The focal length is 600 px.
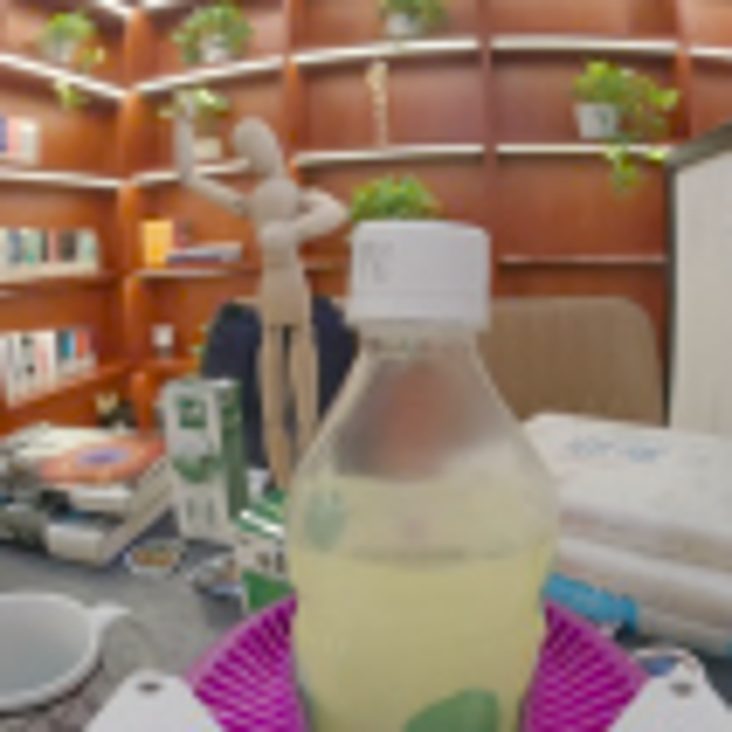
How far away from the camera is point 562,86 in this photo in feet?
6.968

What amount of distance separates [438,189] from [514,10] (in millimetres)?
850

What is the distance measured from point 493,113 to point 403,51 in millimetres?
435

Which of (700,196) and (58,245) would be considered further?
(58,245)

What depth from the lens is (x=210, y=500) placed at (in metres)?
0.460

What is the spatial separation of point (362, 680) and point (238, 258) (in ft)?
8.535

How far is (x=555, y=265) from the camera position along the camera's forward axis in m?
2.261

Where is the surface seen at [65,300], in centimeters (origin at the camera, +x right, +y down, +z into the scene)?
(-136.3, -28.5, 247.6)

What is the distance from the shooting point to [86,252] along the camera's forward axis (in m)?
2.431

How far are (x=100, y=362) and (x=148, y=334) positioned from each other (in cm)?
27.7

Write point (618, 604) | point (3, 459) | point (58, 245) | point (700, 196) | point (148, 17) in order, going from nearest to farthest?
point (618, 604)
point (3, 459)
point (700, 196)
point (58, 245)
point (148, 17)

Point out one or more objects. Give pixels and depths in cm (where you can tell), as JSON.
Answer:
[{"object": "clear plastic bottle", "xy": [417, 583]}, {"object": "white cup", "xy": [17, 666], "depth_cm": 20.1}]

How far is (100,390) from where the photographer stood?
2.729 m

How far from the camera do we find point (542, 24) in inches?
83.09

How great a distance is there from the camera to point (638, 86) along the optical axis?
1.854 metres

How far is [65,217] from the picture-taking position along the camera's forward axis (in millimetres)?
2397

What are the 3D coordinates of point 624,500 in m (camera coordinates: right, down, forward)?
(0.151, 0.080, 0.326)

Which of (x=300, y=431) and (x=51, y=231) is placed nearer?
(x=300, y=431)
